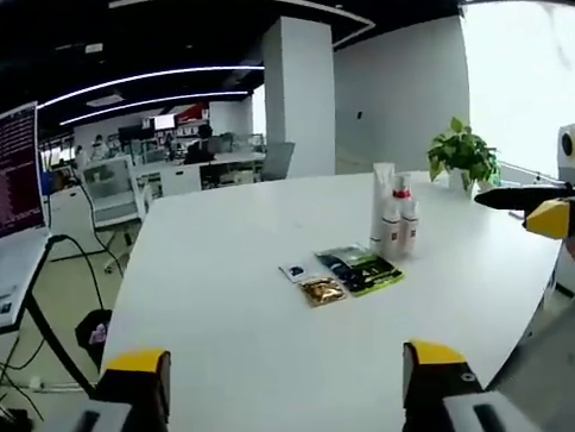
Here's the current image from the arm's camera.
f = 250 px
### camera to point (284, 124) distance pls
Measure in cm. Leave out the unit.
310

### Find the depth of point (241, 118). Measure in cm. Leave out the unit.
555

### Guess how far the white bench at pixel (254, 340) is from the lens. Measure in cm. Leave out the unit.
29

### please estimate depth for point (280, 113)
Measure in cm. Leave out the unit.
312

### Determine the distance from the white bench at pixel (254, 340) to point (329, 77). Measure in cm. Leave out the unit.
359

